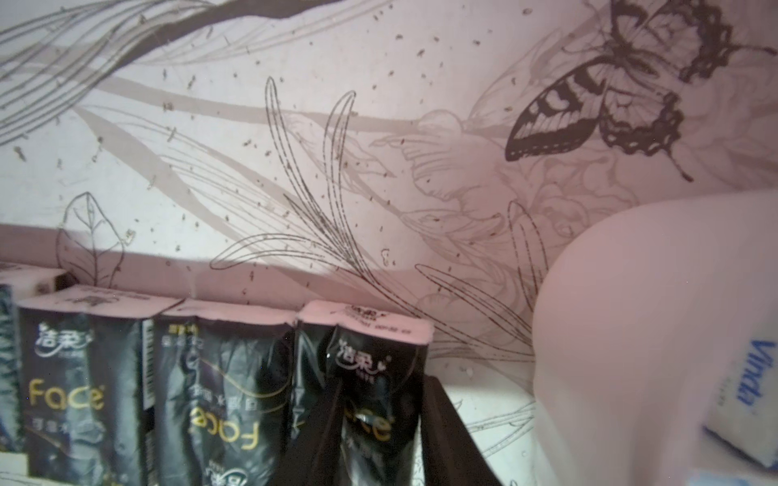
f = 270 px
For the gripper to line up with the black Face packet near (374, 353), what vertical move in the gripper's frame is needed, in centimeters?
Up 2.0 centimeters.
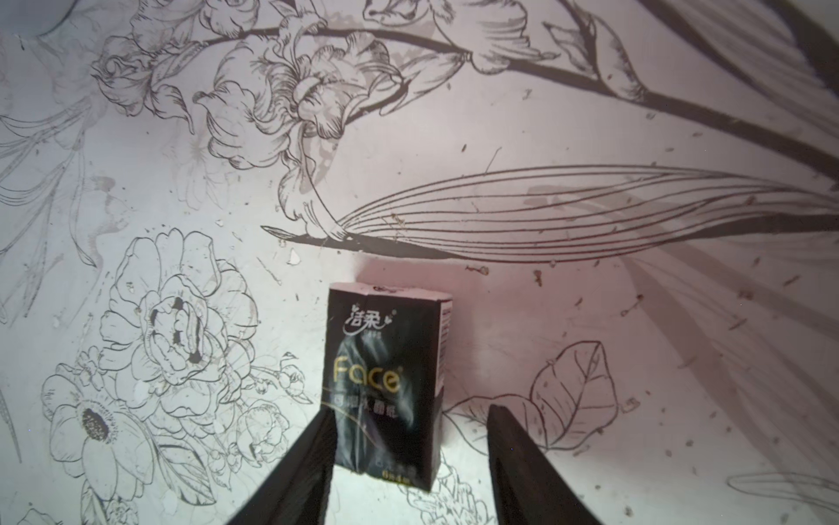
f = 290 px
For the gripper to line up with the black packet, what vertical move in the gripper's frame is needed, in centimeters?
Up 2.1 centimeters.
